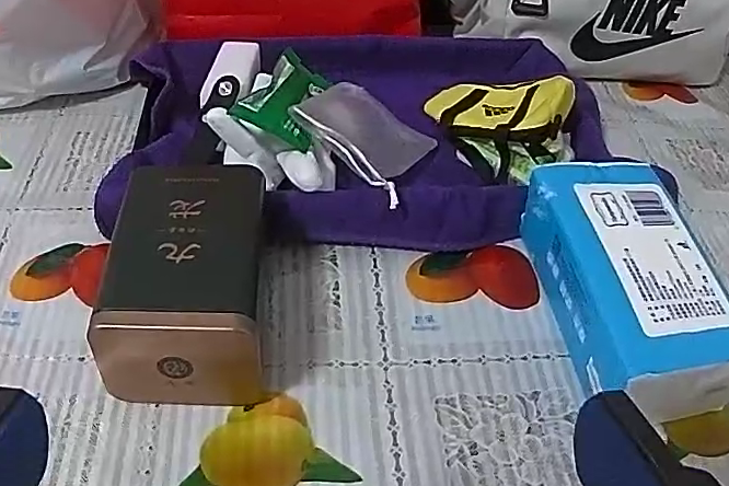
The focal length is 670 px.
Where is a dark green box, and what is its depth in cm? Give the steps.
Position in the image: (180, 278)
Opposite edges: (99, 286), (258, 285)
Apparent size = √((258 - 99)² + (286 - 285)²) = 159 px
Physical size ≈ 7.7 cm
Depth = focal length · physical size / apparent size = 670 · 7.7 / 159 = 32.4 cm
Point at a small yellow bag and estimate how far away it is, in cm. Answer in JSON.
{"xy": [505, 104], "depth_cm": 47.9}
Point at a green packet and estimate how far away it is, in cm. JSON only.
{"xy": [284, 104], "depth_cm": 43.8}
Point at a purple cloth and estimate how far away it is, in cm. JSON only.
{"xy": [429, 220], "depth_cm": 40.6}
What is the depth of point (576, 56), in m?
0.572
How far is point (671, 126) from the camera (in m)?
0.545
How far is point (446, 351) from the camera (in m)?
0.362
